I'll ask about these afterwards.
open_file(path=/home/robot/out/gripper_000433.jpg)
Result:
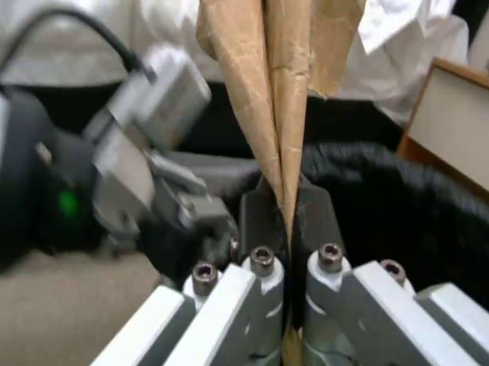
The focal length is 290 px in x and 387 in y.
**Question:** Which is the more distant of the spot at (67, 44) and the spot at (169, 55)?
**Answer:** spot at (67, 44)

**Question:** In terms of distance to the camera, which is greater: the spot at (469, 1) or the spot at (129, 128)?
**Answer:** spot at (469, 1)

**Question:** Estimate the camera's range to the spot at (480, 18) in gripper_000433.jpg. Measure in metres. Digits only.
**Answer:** 0.883

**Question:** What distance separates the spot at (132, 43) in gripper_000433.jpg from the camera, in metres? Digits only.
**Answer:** 0.447

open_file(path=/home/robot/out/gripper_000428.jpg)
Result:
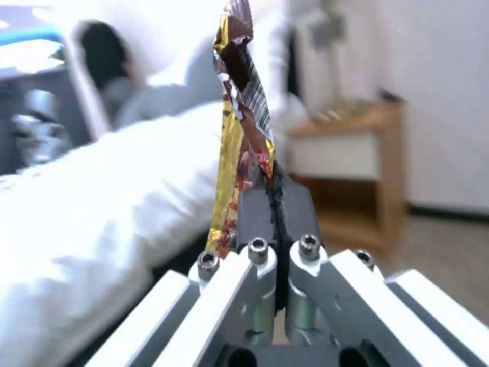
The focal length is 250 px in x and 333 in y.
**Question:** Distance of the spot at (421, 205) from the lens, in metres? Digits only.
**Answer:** 1.137

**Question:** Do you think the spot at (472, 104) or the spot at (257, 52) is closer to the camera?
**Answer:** spot at (472, 104)

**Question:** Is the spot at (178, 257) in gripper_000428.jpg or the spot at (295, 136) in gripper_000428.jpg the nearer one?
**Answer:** spot at (178, 257) in gripper_000428.jpg

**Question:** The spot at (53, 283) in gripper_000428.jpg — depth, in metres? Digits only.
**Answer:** 0.545

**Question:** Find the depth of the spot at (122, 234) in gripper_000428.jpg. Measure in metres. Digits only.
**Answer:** 0.643

